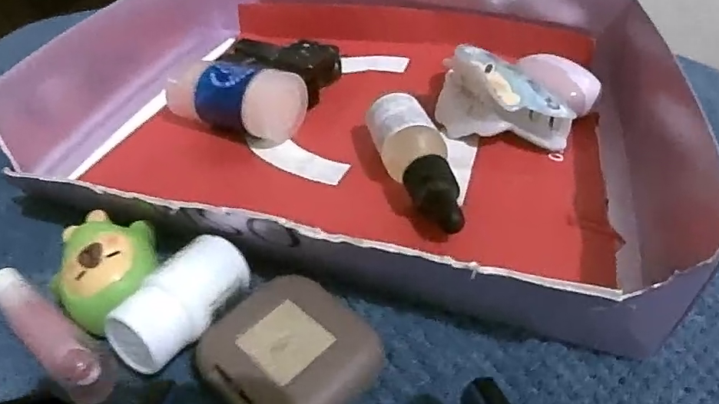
(1) Would a hand coming straight in from the right edge of the frame pass the blue-labelled jar at <237, 98>'s horizontal position before reaching the pink tube at <53, 341>'s?
Solution: Yes
(2) Imagine looking back at the camera from the far side of the scene. Would the white bottle at <176, 314> be on your right or left compared to the dropper bottle at <414, 148>?
Solution: Right
(3) If a robot mixed up left and right and fetched what it thought was the right one of the pink tube at <53, 341> and the white bottle at <176, 314> in this image, which would it bring, the pink tube at <53, 341> or the white bottle at <176, 314>?
Solution: The pink tube
